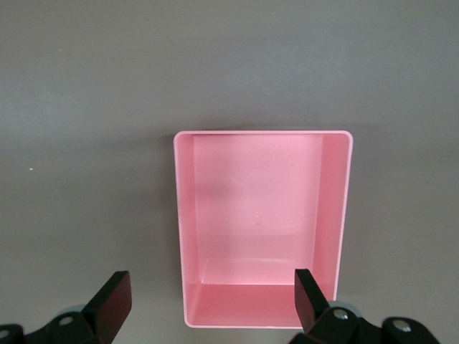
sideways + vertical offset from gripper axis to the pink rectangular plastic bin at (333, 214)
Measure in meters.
0.172 m to the right / 0.035 m down

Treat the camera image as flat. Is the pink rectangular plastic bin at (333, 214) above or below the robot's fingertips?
above

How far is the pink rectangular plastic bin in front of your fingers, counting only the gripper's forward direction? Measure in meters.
about 0.260 m

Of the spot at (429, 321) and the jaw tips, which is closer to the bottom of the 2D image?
the spot at (429, 321)

